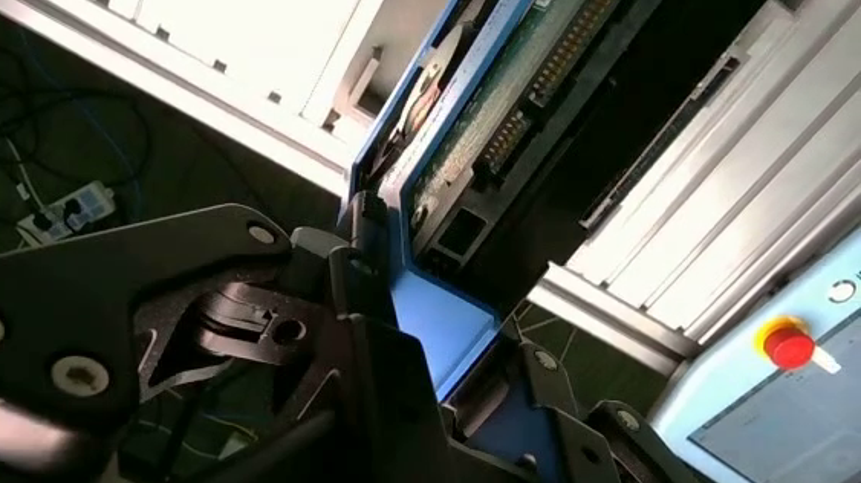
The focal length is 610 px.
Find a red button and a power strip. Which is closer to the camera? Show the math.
Red button: at (788, 347), depth ≈ 42.2 cm
Power strip: at (87, 204), depth ≈ 131.8 cm
Comparison: 42.2 < 131.8
Closer to the camera: red button
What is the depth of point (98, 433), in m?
0.065
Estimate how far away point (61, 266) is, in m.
0.080
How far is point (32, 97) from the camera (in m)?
1.225
